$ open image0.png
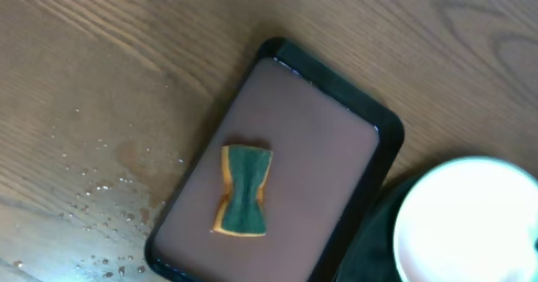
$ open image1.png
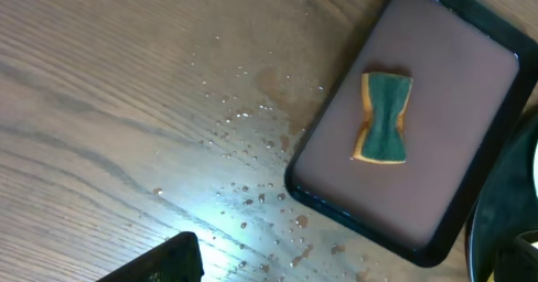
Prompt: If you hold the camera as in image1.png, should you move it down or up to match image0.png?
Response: up

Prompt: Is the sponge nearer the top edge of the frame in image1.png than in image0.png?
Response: yes

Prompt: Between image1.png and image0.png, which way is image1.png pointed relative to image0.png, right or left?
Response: left

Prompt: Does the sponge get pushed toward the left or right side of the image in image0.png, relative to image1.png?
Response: left

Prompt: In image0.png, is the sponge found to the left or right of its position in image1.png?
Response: left

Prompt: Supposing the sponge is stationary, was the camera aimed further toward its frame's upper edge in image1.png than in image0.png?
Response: no

